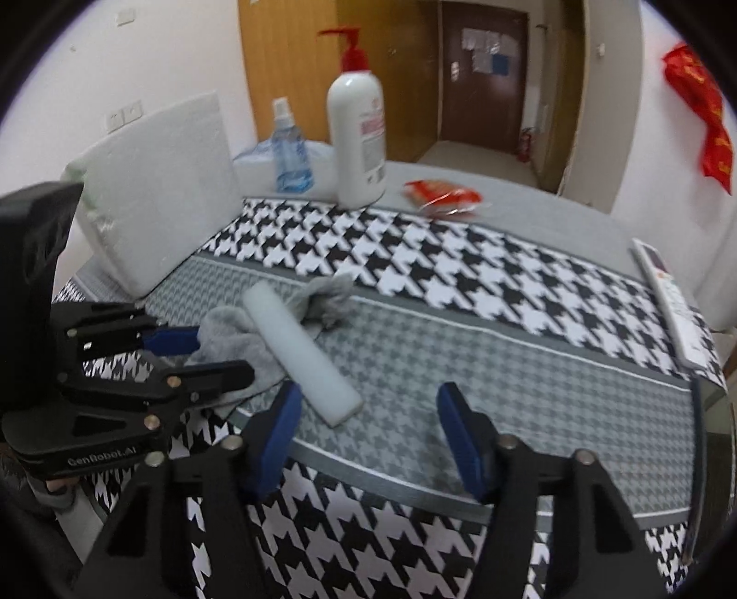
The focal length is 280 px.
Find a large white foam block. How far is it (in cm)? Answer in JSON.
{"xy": [326, 387], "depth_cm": 13.9}
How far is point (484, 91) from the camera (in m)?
2.357
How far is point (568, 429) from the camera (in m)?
0.122
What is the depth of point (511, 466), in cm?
6.3
